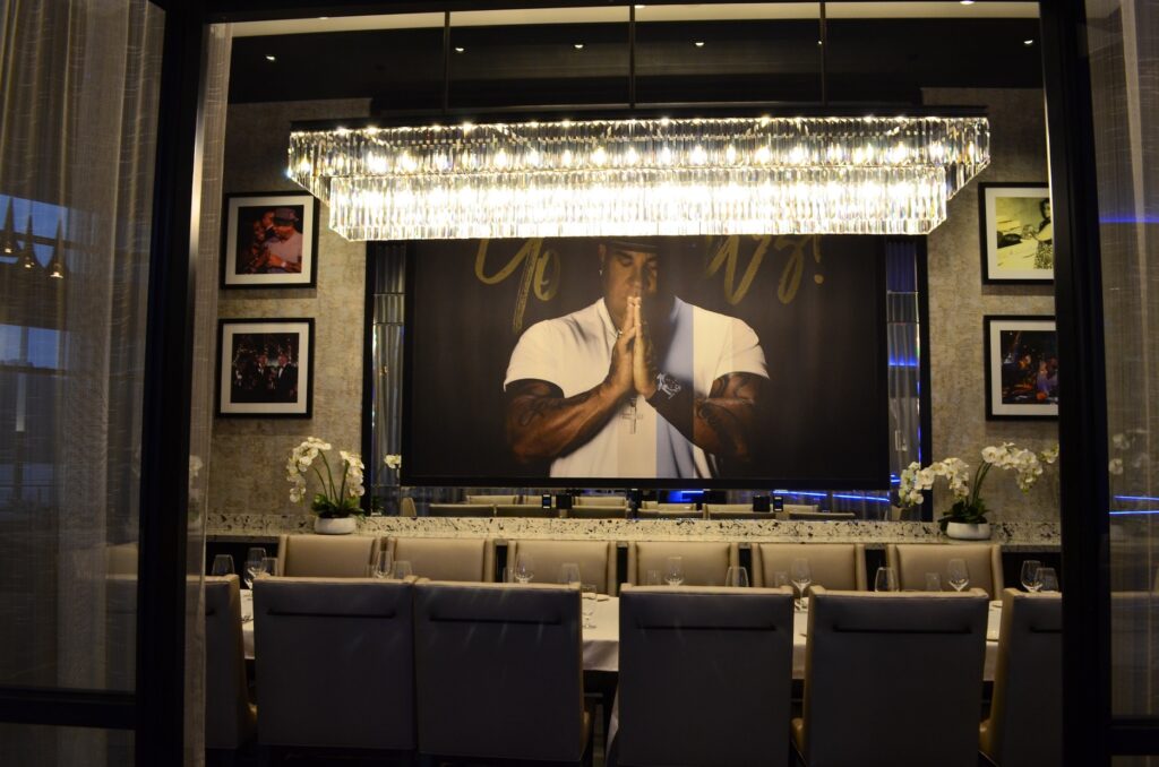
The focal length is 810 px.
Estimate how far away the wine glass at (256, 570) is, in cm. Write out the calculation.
Endpoints: (256, 546), (251, 589)
Real span ≈ 17.4 cm
Span in pixels = √((256 − 251)² + (589 − 546)²) = 43 px
Depth = focal length × real span ÷ span in pixels = 810 × 17.4 ÷ 43 = 327.8 cm
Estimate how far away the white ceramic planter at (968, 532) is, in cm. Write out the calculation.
Endpoints: (945, 531), (991, 532)
Real span ≈ 26.1 cm
Span in pixels = √((991 − 945)² + (532 − 531)²) = 46 px
Depth = focal length × real span ÷ span in pixels = 810 × 26.1 ÷ 46 = 459.6 cm
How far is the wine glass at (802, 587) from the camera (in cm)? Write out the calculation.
Endpoints: (798, 558), (805, 609)
Real span ≈ 21.0 cm
Span in pixels = √((805 − 798)² + (609 − 558)²) = 51 px
Depth = focal length × real span ÷ span in pixels = 810 × 21.0 ÷ 51 = 333.5 cm
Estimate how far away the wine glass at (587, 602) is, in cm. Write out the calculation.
Endpoints: (588, 585), (590, 628)
Real span ≈ 18.3 cm
Span in pixels = √((590 − 588)² + (628 − 585)²) = 43 px
Depth = focal length × real span ÷ span in pixels = 810 × 18.3 ÷ 43 = 344.7 cm
